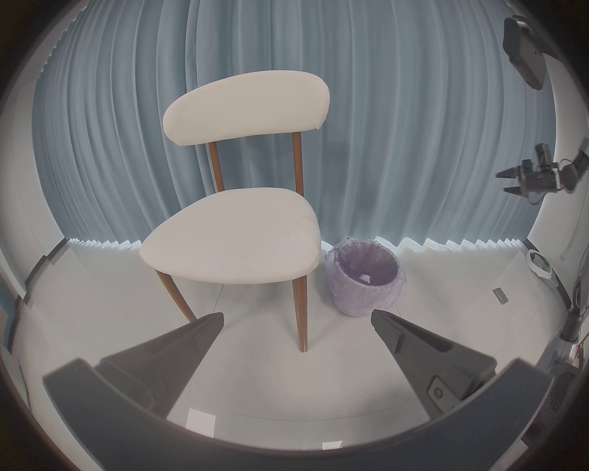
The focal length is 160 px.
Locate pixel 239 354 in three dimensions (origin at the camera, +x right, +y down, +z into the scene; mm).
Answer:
(-197, 423, 473)

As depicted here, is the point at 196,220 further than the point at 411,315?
No

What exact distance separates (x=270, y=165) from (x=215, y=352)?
78.3 centimetres

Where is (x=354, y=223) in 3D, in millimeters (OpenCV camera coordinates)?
(331, -70, 838)

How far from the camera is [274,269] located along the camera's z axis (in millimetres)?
232

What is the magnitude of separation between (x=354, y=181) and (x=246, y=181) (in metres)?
0.481

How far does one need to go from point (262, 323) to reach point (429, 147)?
102.5 cm

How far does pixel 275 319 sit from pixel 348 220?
1.938ft

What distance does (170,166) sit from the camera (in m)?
0.569

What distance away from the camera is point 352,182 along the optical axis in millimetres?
648

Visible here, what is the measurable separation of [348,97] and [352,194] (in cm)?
40.8

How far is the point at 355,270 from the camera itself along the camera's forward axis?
0.581 metres

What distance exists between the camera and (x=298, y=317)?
0.357 m

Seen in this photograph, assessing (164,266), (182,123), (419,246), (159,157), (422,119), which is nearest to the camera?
(164,266)

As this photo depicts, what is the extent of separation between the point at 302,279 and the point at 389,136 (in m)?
0.635

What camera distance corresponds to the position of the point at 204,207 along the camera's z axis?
1.307ft

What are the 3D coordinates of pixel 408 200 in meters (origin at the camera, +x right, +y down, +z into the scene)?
(0.575, -0.181, 0.689)

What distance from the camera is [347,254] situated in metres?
0.565

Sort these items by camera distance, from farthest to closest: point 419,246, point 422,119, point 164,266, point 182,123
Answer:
point 419,246 > point 422,119 > point 182,123 > point 164,266

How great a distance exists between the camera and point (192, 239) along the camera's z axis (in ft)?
0.932

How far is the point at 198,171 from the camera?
62.8 centimetres

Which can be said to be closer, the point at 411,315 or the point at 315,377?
the point at 315,377

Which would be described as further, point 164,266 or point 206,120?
point 206,120
